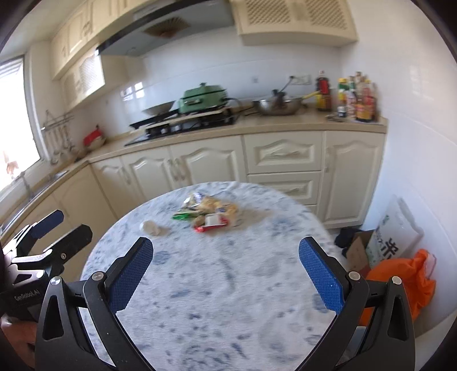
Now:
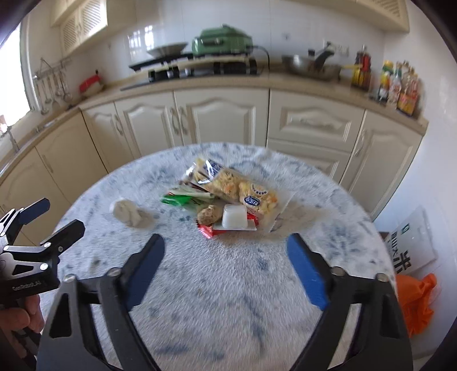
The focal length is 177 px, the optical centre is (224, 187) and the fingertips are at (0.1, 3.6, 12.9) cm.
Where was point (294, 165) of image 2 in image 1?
[254, 188]
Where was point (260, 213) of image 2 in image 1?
[226, 216]
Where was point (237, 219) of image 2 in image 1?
[213, 220]
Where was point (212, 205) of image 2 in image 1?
[201, 215]
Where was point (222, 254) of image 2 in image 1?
[208, 241]
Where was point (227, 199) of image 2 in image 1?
[208, 212]
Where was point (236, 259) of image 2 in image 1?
[216, 242]
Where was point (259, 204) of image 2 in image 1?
[225, 211]
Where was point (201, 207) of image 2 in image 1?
[195, 218]
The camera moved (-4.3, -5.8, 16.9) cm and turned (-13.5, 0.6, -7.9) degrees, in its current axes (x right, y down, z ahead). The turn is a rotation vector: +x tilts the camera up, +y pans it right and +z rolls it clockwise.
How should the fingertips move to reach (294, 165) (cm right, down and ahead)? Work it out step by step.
Same point in image 1: (254, 188)
Lens distortion: too large to triangulate
Depth ≈ 29.8 cm
Right of the camera ≈ 12.6 cm
Down from the camera ≈ -3.9 cm
Offset = (right, down, depth) − fingertips = (12.6, -3.9, 29.8) − (0.1, 3.6, 12.9) = (12.5, -7.5, 16.9) cm
Between the fingers? no
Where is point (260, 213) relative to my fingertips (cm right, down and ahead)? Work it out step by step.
Same point in image 1: (226, 216)
Lens distortion: small
With the camera's turn undone = (226, 216) rotated by (13.5, -0.6, 7.9) degrees = (223, 174)
Shift in y = 174 − 213 = -39 px
Pixels from centre = 174 − 187 = -13 px
Depth = (focal length × move down − pixels from centre × move ahead) ÷ shift = (177 × (-5.8) − (-13) × 16.9) ÷ (-39) = (-1026.6 − (-219.7)) ÷ (-39) = -806.9 ÷ (-39) = 20.7 cm
Right of the camera ≈ 4.3 cm
Down from the camera ≈ 3.2 cm
Offset = (right, down, depth) − fingertips = (4.3, 3.2, 20.7) − (0.1, 3.6, 12.9) = (4.2, -0.4, 7.8) cm
Between the fingers? no
